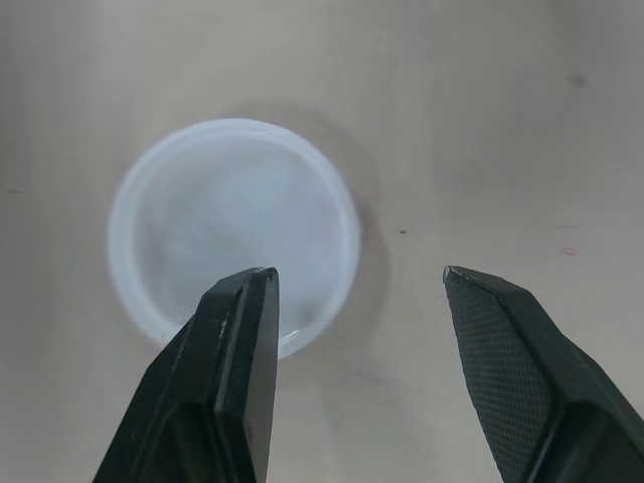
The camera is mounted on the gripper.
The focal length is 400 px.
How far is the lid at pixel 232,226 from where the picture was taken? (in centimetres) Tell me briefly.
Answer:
From the viewpoint of this photo, the lid at pixel 232,226 is 11.7 cm away.
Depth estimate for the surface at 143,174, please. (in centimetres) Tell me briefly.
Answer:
Seen from the camera, the surface at 143,174 lies at a depth of 11.4 cm.
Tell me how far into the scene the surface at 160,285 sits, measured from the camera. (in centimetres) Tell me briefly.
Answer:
In camera coordinates, the surface at 160,285 has a depth of 11.5 cm.
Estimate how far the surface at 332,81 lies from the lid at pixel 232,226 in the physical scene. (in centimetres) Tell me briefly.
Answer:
The distance from the lid at pixel 232,226 to the surface at 332,81 is 5.3 cm.
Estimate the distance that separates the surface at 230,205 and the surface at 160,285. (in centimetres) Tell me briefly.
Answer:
The real-world distance between the surface at 230,205 and the surface at 160,285 is approximately 3.1 cm.
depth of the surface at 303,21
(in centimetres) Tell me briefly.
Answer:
The z-distance from the camera to the surface at 303,21 is 11.7 cm.
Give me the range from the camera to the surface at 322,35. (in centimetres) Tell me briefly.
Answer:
Along the camera's viewing axis, the surface at 322,35 is 11.7 cm out.
